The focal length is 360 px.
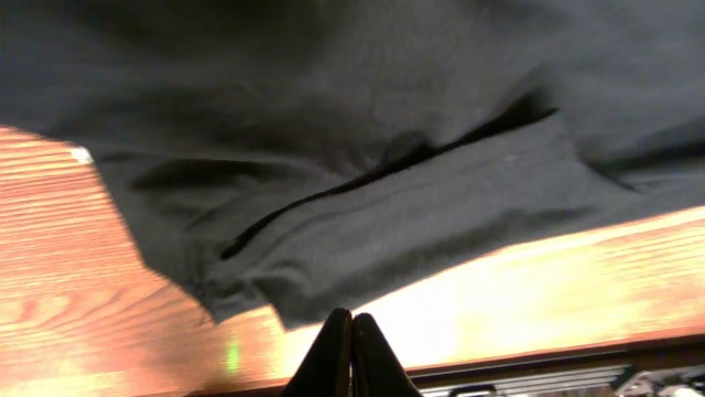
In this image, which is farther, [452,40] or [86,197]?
[86,197]

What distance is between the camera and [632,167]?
0.18 meters

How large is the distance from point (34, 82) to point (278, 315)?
18.8 centimetres

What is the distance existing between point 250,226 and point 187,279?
0.207 feet

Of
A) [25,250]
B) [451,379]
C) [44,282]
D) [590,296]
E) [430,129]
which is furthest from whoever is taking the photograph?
[451,379]

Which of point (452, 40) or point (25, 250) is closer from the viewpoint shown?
point (452, 40)

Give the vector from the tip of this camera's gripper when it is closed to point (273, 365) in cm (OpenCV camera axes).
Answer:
(-7.4, 11.9, 23.3)

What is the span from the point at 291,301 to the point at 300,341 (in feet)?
0.23

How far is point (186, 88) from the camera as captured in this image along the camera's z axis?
135 millimetres

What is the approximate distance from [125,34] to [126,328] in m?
0.23

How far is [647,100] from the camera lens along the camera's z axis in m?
0.15

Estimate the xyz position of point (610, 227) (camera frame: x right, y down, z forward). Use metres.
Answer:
(0.155, 0.017, 0.214)

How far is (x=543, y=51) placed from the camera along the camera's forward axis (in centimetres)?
13.3

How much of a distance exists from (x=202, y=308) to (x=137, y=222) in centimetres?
8.6

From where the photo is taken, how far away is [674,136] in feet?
0.55

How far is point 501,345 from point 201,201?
0.30 m

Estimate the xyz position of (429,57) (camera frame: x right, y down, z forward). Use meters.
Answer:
(0.028, -0.052, 0.132)

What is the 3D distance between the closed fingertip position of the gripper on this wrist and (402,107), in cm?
9.0

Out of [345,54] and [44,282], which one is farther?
[44,282]

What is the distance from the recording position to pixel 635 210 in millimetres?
202

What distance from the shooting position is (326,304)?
0.25m

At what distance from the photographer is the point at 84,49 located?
4.78 inches

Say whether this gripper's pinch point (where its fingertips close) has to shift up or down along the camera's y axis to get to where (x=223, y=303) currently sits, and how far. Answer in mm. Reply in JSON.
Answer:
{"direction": "down", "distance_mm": 35}

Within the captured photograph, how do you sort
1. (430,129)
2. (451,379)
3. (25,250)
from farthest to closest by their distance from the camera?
1. (451,379)
2. (25,250)
3. (430,129)

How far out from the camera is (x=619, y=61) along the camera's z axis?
0.14 m

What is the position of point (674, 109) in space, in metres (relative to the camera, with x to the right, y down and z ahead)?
(0.140, -0.039, 0.155)

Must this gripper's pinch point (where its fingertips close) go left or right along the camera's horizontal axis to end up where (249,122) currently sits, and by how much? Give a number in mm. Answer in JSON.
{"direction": "left", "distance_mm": 42}
